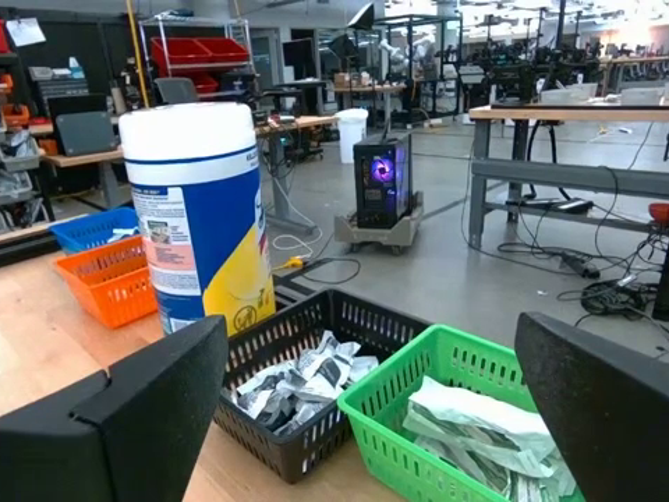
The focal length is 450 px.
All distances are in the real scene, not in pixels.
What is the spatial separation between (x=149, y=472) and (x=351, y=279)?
2392 mm

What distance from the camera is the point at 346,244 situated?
2876mm

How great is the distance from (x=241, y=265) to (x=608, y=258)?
2628 millimetres

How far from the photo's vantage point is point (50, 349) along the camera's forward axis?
42.7cm

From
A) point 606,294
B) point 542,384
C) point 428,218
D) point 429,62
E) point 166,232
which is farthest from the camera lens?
point 429,62

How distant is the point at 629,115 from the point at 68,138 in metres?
2.291

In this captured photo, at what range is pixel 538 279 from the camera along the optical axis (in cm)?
236.7

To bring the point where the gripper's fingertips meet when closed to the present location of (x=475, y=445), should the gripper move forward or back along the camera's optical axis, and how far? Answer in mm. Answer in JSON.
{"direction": "forward", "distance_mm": 139}

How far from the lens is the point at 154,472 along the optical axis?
0.072 m

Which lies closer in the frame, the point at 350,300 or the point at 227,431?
the point at 227,431

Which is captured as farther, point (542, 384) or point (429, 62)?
point (429, 62)

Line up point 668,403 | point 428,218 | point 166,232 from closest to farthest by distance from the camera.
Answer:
point 668,403 < point 166,232 < point 428,218

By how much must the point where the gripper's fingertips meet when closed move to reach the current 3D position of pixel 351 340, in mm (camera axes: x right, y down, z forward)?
(6, 58, 279)

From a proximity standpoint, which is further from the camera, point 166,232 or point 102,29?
point 102,29

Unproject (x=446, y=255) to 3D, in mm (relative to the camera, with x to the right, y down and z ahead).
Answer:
(668, 28, 2703)

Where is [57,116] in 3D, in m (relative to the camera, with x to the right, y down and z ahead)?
(-1.181, -0.575, 1.891)

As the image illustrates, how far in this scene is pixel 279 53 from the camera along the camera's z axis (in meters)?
4.449

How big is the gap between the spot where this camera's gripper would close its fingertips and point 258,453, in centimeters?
21.1

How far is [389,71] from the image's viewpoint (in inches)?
181.29

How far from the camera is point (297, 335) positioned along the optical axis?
1.246 ft

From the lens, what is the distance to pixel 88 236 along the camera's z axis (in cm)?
61.8

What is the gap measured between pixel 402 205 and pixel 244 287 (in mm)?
2236

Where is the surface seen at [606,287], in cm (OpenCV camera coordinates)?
(132.0, 17.8, 219.0)

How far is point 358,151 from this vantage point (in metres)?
2.433

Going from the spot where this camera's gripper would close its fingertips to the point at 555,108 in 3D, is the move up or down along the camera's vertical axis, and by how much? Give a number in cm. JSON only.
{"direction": "up", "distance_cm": 57.6}

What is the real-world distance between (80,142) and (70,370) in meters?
1.884

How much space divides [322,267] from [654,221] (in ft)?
5.794
